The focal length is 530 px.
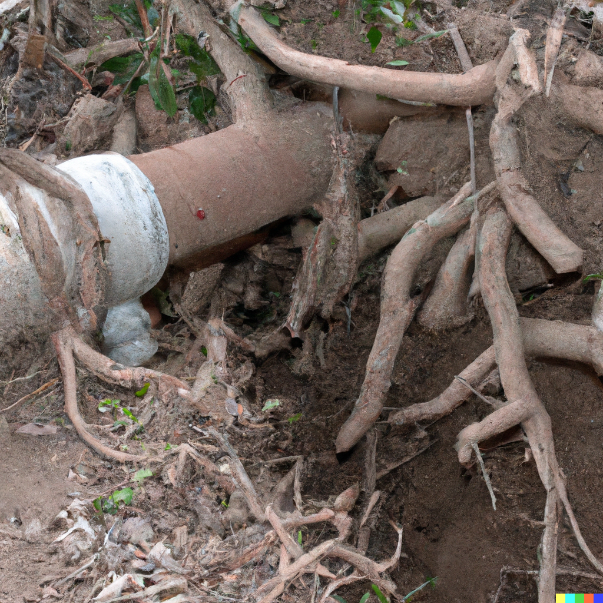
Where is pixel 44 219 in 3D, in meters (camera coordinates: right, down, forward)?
(-0.92, -0.29, 1.90)

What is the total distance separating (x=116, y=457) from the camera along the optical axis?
1.95 meters

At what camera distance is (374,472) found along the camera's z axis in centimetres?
218

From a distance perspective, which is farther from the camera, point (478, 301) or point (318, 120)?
point (318, 120)

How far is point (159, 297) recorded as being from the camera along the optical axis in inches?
113

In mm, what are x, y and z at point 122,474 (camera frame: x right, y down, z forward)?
(-647, 628, 1919)

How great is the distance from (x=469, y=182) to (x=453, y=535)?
1491mm

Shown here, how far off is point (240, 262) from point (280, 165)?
0.61 meters

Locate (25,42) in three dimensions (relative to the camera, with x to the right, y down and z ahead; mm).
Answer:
(-1672, -1568, 3211)

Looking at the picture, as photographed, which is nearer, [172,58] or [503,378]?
[503,378]

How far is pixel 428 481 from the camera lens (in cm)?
218

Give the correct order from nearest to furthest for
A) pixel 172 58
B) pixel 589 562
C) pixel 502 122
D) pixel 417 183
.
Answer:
1. pixel 589 562
2. pixel 502 122
3. pixel 417 183
4. pixel 172 58

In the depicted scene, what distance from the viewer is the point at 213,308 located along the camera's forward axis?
2865 mm

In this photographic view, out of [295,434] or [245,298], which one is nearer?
[295,434]

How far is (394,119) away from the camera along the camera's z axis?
266 cm

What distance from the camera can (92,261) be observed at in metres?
2.01

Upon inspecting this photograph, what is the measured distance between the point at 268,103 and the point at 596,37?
1475mm

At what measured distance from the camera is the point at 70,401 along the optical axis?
206 centimetres

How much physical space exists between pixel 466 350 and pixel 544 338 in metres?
0.35

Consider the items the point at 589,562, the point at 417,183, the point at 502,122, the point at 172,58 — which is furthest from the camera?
the point at 172,58

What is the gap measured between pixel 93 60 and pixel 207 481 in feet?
9.13

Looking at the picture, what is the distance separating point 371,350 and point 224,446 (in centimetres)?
77

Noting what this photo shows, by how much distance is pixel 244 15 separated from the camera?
103 inches
